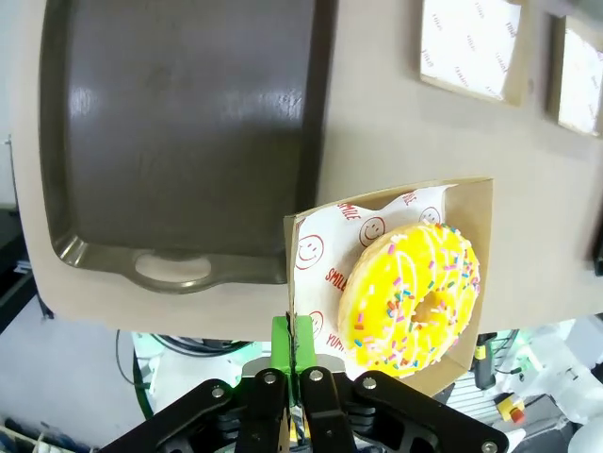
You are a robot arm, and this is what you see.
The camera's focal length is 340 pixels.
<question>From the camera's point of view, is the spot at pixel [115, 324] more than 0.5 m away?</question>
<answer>No</answer>
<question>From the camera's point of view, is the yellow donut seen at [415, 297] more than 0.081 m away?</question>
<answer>Yes</answer>
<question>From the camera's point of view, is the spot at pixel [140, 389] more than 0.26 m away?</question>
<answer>Yes</answer>
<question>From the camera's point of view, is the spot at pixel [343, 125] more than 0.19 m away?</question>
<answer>Yes</answer>
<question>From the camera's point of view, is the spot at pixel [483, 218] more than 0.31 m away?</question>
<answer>No</answer>
